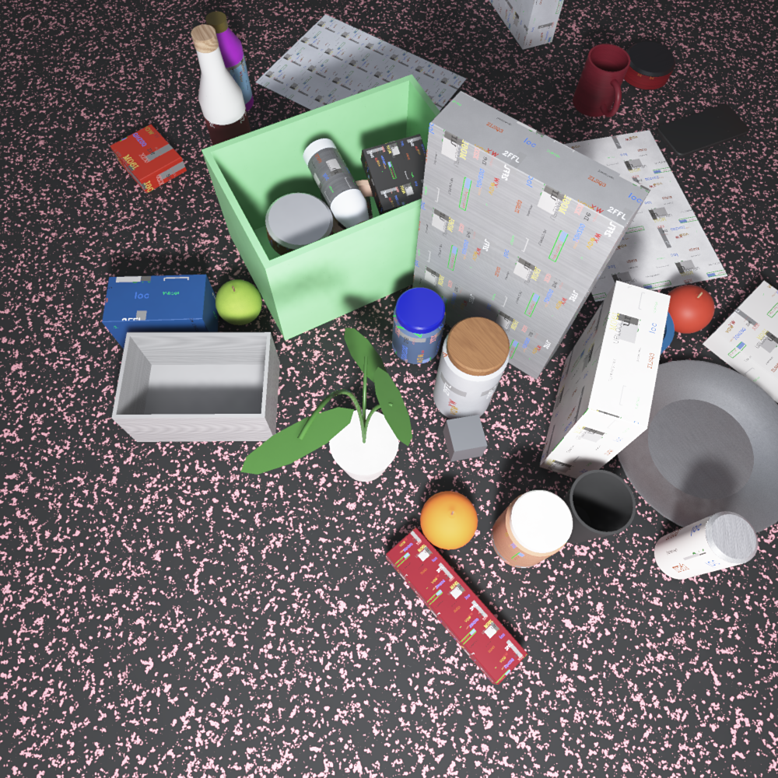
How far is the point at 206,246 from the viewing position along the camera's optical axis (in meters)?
0.916

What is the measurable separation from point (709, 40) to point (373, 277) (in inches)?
32.80

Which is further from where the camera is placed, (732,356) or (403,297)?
(732,356)

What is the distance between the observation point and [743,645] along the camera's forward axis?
70.8 centimetres

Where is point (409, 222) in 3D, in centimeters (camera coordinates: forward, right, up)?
(76.1, 2.5, 20.5)

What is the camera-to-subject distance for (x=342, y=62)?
3.541 feet

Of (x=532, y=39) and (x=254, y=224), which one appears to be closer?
(x=254, y=224)

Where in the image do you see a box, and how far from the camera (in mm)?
(395, 172), 779 mm

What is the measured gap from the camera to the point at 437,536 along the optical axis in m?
0.701

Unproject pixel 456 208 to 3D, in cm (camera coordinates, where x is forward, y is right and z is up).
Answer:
(66.3, 7.2, 19.5)

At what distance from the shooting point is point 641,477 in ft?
2.530

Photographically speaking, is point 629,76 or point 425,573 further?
point 629,76

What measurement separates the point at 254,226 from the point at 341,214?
0.200m

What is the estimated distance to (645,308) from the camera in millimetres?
659

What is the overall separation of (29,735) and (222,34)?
0.938 metres

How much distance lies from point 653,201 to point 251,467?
2.712ft

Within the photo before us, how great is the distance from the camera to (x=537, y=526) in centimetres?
64.4

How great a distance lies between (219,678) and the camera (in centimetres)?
68.2
